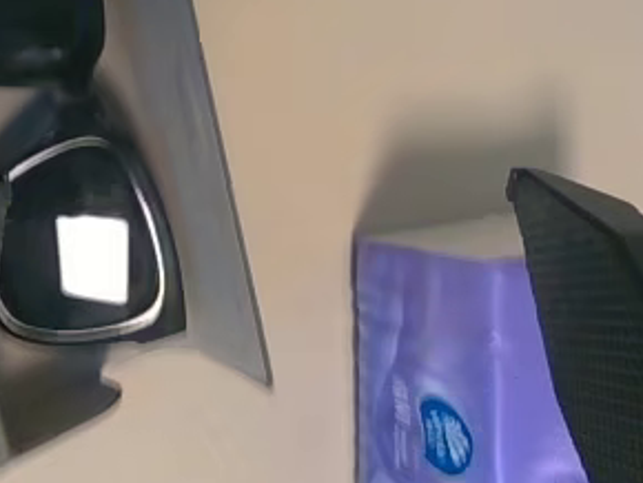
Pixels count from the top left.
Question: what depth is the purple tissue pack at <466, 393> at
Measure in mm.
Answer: 285 mm

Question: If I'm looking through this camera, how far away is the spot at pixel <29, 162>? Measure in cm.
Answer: 23.2 cm

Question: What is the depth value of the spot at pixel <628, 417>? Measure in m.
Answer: 0.099 m

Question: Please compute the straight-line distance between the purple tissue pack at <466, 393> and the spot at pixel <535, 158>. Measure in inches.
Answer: 5.0 in

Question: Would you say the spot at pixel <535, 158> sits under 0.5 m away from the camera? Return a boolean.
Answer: true

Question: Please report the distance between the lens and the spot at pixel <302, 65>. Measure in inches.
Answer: 11.6 in

